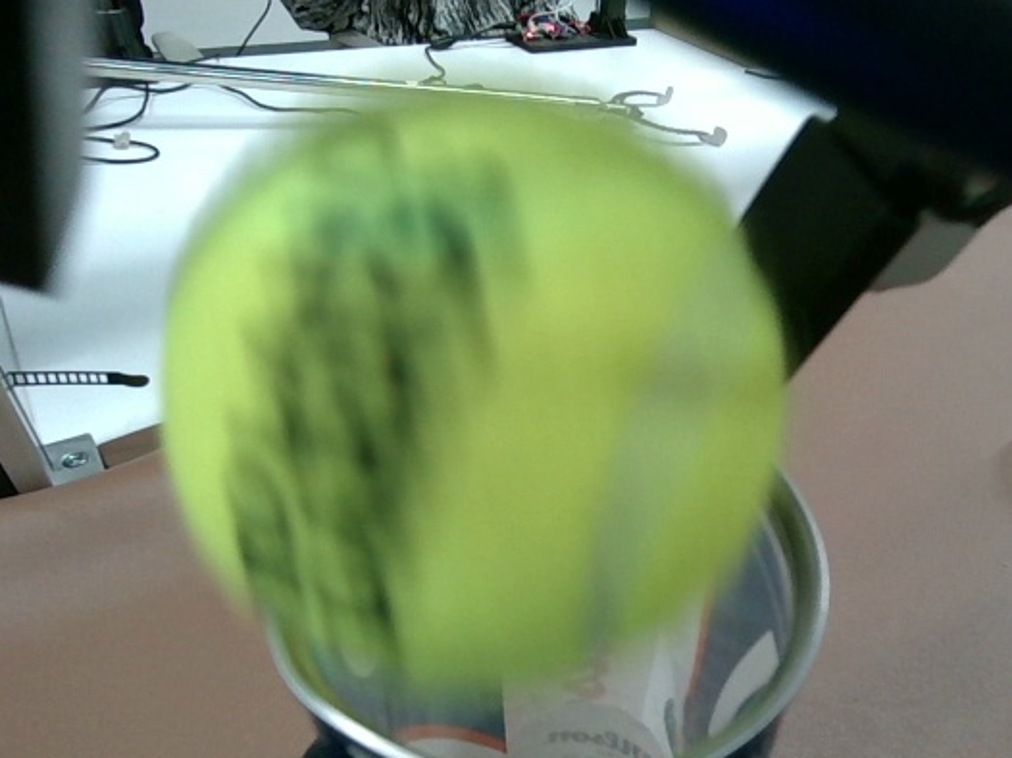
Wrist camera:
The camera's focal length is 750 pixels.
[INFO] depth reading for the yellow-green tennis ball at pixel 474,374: 8.0 cm.
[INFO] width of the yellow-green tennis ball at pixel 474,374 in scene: 7.4 cm.
